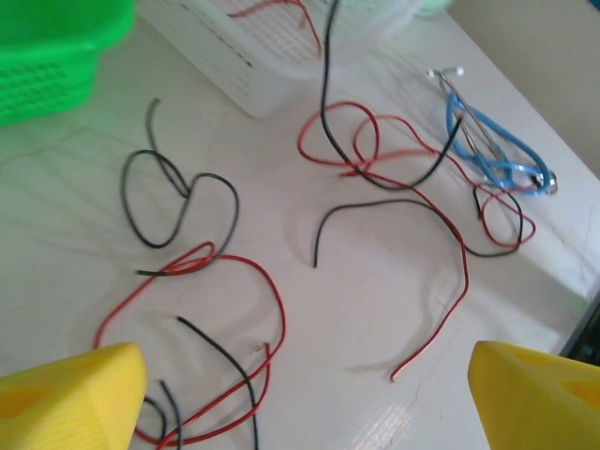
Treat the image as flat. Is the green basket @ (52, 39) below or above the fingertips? The green basket @ (52, 39) appears above the fingertips in the image.
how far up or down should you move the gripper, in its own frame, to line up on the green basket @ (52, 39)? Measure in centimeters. It's 7.7 centimeters up in the gripper's frame.
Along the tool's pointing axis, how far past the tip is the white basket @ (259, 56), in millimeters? Roughly 227 millimeters.
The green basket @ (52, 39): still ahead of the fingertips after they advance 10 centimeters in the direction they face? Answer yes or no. yes
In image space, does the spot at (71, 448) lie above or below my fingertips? In the camera image, the spot at (71, 448) is below the fingertips.
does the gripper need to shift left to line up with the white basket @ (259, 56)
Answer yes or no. yes
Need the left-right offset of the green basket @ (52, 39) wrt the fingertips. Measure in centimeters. Just about 15.3 centimeters left.
